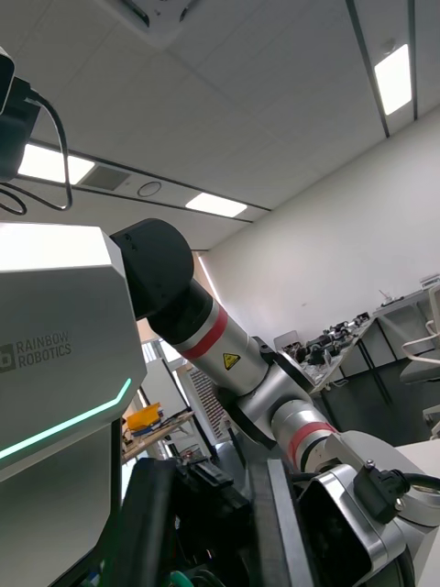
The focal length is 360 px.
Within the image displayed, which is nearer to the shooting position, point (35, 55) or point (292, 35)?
point (35, 55)

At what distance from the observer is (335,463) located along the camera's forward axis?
35.1 cm

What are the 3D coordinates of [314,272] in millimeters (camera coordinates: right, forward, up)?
(1362, 4911, 294)

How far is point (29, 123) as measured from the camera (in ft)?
0.92

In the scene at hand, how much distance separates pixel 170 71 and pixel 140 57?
0.23 meters

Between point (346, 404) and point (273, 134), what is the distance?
284.0 centimetres

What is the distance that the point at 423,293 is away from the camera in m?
4.08

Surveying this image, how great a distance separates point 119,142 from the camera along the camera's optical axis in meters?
2.44

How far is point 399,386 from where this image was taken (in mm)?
3677

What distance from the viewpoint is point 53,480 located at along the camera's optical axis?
0.788ft

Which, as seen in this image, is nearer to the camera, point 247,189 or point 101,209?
point 101,209

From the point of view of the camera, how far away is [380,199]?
448.0 centimetres

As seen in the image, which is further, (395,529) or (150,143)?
(150,143)

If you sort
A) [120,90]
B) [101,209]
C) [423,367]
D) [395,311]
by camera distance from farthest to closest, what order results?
[395,311]
[101,209]
[423,367]
[120,90]

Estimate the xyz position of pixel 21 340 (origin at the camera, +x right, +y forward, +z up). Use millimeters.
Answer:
(-117, 217, -28)

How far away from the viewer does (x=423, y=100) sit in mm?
3816

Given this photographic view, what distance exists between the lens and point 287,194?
483.8 centimetres

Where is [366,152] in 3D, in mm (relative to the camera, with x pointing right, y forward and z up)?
(1916, 4531, 1796)

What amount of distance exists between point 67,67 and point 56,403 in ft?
6.63

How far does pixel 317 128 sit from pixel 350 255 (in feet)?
5.97

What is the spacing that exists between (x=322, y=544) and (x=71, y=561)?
180 millimetres

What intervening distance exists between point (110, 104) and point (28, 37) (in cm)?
57.8

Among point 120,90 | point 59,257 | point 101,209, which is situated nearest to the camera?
point 59,257
